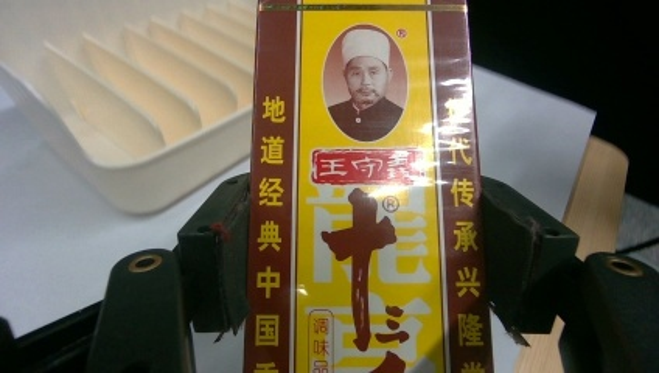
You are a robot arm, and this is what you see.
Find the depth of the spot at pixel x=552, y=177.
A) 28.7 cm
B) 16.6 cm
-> A
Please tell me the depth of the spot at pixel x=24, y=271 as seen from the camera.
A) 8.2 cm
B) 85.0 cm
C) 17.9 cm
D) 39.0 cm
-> C
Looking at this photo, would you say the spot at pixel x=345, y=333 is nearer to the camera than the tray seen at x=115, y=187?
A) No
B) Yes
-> B
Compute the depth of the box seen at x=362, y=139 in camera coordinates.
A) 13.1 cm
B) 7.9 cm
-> B
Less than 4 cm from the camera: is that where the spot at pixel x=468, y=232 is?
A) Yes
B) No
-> B
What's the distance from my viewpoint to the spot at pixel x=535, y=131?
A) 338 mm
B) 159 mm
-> A
